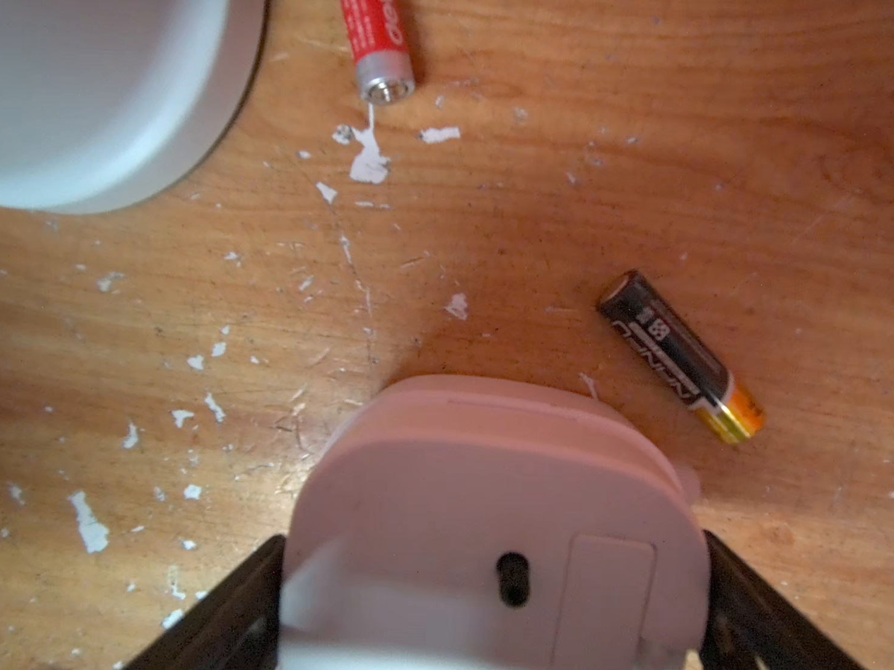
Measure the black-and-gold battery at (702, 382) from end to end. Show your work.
Actual size ~ 5.0 cm
Edge pixels: (613, 285), (751, 436)
Size in pixels = sqrt((751 - 613)**2 + (436 - 285)**2) = 205 px
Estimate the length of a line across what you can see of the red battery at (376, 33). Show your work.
Actual size ~ 1.3 cm
Edge pixels: (349, 40), (403, 28)
Size in pixels = sqrt((403 - 349)**2 + (40 - 28)**2) = 55 px
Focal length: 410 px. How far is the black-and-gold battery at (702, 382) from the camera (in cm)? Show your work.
Distance from the camera = focal length * actual size / size in pixels = 410 * 5.0 / 205 = 10.0 cm
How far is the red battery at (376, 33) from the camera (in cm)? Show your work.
Distance from the camera = focal length * actual size / size in pixels = 410 * 1.3 / 55 = 9.7 cm
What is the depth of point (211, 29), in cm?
9.2
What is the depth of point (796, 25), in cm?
10.1
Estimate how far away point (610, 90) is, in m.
0.10
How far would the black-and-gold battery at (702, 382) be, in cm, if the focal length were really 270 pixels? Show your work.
Distance from the camera = focal length * actual size / size in pixels = 270 * 5.0 / 205 = 6.6 cm
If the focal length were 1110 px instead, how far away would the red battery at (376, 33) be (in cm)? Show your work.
Distance from the camera = focal length * actual size / size in pixels = 1110 * 1.3 / 55 = 26.2 cm
